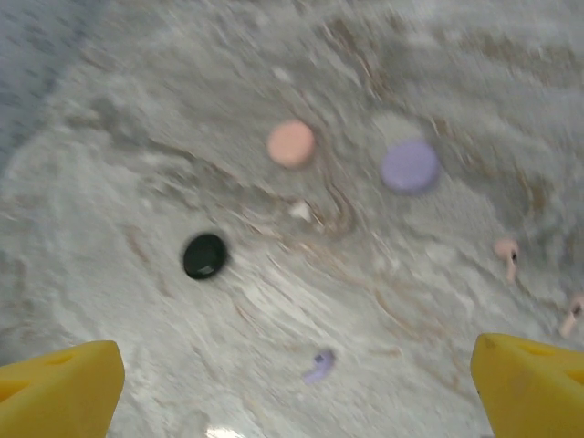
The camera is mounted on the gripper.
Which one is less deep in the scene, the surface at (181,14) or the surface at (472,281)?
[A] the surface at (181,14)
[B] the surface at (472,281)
[B] the surface at (472,281)
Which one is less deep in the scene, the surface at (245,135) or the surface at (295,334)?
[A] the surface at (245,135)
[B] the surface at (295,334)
[B] the surface at (295,334)
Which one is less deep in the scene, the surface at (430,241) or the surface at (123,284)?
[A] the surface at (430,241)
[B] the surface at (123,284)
[A] the surface at (430,241)
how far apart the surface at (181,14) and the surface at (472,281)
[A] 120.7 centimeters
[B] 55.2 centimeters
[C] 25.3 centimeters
[B] 55.2 centimeters
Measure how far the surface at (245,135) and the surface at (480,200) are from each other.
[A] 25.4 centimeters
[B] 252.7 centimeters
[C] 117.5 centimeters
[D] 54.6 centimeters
[A] 25.4 centimeters
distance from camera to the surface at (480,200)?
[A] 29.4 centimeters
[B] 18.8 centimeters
[A] 29.4 centimeters
